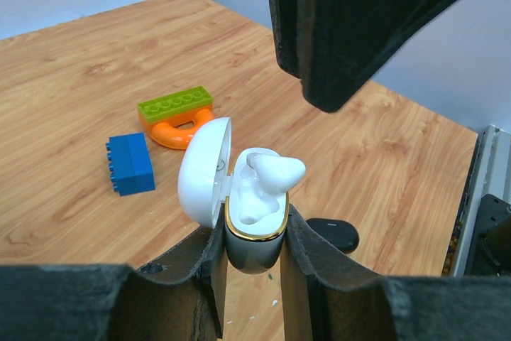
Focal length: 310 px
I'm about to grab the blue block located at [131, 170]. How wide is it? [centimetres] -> That'd be about 4.2 cm.
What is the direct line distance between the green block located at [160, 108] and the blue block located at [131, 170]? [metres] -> Looks like 0.111 m.
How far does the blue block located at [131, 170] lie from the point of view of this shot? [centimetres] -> It's about 32.5 cm away.
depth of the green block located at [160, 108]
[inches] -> Its depth is about 15.7 in.
